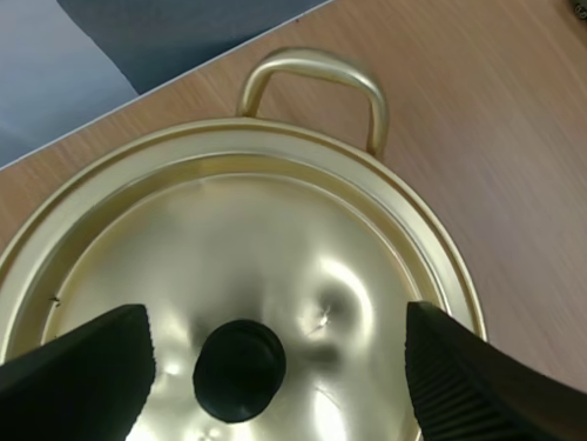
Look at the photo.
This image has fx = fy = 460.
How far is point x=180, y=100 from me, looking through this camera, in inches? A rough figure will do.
10 inches
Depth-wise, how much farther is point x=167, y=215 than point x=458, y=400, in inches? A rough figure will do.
4 inches
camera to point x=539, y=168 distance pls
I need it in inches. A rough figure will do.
9 inches
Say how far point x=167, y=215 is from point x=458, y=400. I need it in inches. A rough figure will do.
5 inches
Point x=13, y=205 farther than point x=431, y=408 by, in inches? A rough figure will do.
5 inches
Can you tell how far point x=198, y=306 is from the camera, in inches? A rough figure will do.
6 inches
